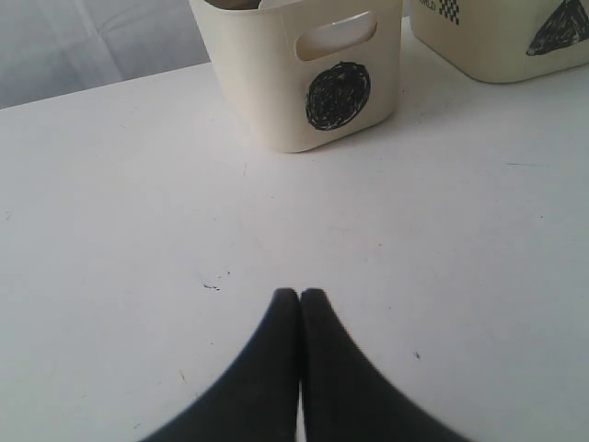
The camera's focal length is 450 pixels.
Estimate the width of the black scribbled circle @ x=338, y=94: is it above 10 centimetres?
Answer: no
Hey, how would you shift the circle bin @ x=304, y=96 so it ends up where the black scribbled circle @ x=338, y=94 is? Use the camera's left/right, up/down and forward/back.
Answer: 3.3 centimetres to the right, then 0.5 centimetres up, then 1.3 centimetres forward
